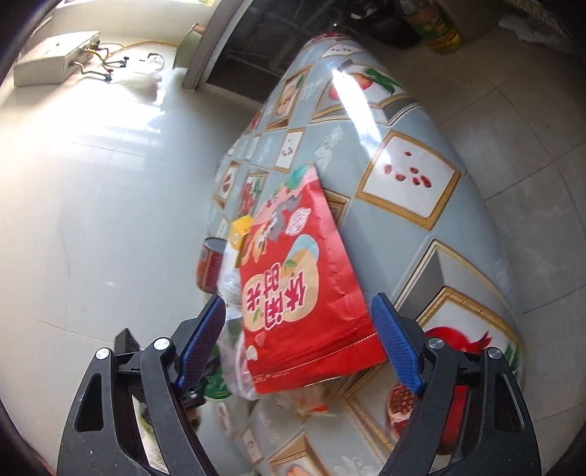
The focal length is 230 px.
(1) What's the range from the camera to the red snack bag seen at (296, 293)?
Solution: In this image, the depth of the red snack bag seen at (296, 293) is roughly 16.0 cm.
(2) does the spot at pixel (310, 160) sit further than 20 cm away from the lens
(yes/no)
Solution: yes
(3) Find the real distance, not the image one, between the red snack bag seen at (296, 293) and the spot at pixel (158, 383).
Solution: Measured point to point, the red snack bag seen at (296, 293) and the spot at pixel (158, 383) are 11.9 cm apart.
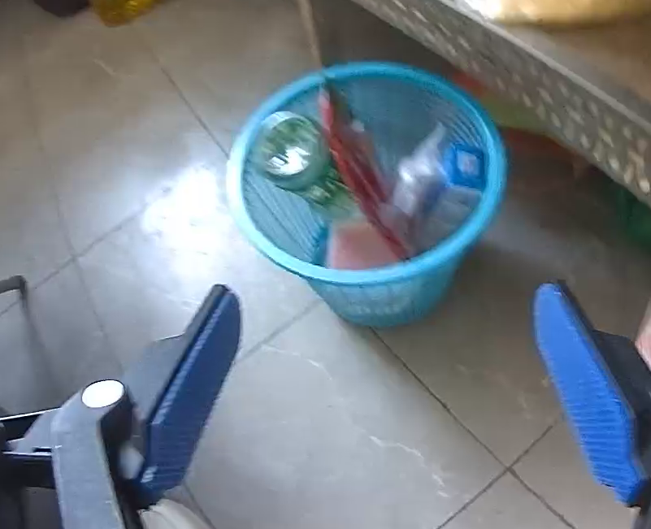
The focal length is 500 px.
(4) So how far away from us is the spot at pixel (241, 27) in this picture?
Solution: Relative to the camera, the spot at pixel (241, 27) sits at a depth of 90.2 cm.
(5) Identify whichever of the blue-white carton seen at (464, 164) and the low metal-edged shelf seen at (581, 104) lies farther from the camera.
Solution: Of the blue-white carton seen at (464, 164) and the low metal-edged shelf seen at (581, 104), the more remote from the camera is the blue-white carton.
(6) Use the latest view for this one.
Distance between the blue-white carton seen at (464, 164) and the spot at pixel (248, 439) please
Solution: The blue-white carton seen at (464, 164) and the spot at pixel (248, 439) sit about 38.4 cm from each other.
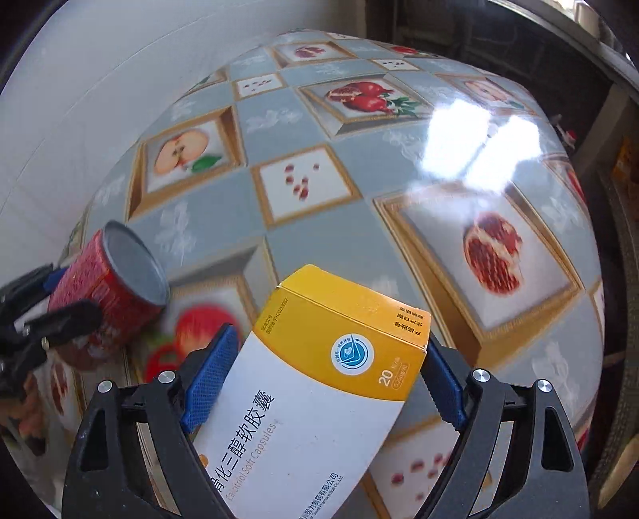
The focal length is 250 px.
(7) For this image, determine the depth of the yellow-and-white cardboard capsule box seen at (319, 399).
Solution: The scene depth at the yellow-and-white cardboard capsule box seen at (319, 399) is 7.4 cm.
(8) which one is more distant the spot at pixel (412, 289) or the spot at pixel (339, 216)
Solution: Between the spot at pixel (412, 289) and the spot at pixel (339, 216), the more distant from the lens is the spot at pixel (339, 216).
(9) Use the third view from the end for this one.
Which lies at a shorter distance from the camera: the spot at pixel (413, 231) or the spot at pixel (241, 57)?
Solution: When the spot at pixel (413, 231) and the spot at pixel (241, 57) are compared by distance to the camera, the closer is the spot at pixel (413, 231).
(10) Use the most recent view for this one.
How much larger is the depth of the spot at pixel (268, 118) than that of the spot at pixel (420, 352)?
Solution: The spot at pixel (268, 118) sits deeper in the scene than the spot at pixel (420, 352), by 11.7 cm.
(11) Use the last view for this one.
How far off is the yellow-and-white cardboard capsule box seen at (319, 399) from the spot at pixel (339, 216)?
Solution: The vector from the spot at pixel (339, 216) to the yellow-and-white cardboard capsule box seen at (319, 399) has a length of 10.2 cm.
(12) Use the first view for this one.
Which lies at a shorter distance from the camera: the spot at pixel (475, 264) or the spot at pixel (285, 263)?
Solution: Between the spot at pixel (475, 264) and the spot at pixel (285, 263), the lens is nearest to the spot at pixel (475, 264).
